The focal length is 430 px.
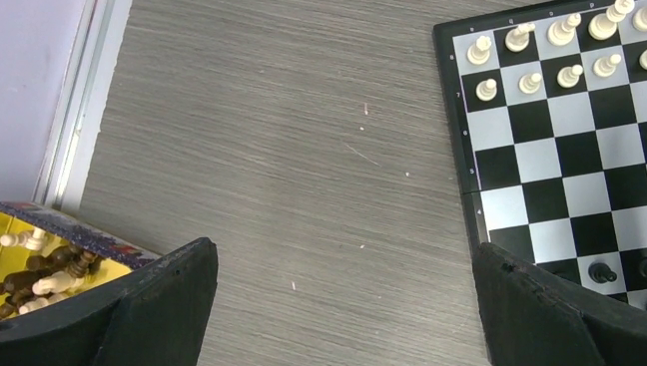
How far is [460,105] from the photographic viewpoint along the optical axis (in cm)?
34.6

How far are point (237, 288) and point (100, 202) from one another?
15.5cm

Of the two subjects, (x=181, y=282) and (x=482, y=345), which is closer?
(x=181, y=282)

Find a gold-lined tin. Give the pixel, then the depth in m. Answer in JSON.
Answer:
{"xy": [58, 230], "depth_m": 0.366}

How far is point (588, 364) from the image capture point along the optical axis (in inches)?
2.89

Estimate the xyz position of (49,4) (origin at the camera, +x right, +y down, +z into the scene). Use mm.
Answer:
(-270, -177, 448)

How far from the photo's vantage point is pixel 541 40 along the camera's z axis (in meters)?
0.34

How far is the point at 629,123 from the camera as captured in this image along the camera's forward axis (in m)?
0.32

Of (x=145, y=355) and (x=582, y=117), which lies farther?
(x=582, y=117)

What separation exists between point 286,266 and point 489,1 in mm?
287

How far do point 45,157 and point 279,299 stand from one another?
0.30m

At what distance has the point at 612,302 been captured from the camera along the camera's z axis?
8.6 cm

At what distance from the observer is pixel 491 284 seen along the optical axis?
0.12 m

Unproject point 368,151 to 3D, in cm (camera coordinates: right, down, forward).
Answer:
(4.0, -2.7, 37.3)

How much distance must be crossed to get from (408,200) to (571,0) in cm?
20.7

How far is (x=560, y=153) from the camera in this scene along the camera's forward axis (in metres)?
0.33

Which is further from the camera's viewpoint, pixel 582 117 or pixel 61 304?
pixel 582 117

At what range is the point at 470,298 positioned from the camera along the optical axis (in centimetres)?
34.9
